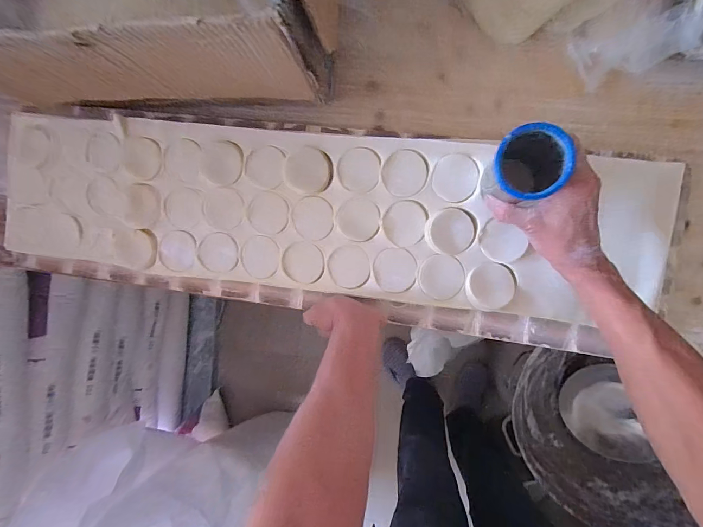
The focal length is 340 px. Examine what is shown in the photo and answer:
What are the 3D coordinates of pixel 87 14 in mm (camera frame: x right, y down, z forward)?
(-343, -323, 458)

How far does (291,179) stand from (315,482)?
378mm

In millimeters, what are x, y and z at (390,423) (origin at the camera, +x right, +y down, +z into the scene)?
(141, 567, 1194)

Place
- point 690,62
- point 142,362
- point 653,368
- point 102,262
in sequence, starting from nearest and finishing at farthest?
1. point 653,368
2. point 690,62
3. point 102,262
4. point 142,362

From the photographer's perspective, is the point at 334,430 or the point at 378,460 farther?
the point at 378,460

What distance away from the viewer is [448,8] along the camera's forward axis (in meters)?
0.51

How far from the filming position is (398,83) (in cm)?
52.3

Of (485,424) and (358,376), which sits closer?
(358,376)

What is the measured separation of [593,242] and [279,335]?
3.977ft

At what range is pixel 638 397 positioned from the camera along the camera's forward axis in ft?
1.06

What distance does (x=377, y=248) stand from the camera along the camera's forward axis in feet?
1.62

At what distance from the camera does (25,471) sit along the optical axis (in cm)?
77.0

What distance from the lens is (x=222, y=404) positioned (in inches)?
51.38

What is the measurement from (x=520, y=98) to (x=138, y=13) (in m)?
0.53

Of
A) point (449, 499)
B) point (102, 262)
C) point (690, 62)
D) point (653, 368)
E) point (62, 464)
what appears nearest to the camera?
point (653, 368)

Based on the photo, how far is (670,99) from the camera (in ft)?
1.51

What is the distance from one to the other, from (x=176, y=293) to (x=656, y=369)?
4.076 feet

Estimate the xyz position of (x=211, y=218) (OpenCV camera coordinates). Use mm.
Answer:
(-214, -69, 531)

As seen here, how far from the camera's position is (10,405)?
73.4 cm

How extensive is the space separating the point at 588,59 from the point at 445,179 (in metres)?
0.24

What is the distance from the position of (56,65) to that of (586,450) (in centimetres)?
126.5

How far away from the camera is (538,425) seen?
2.720 ft
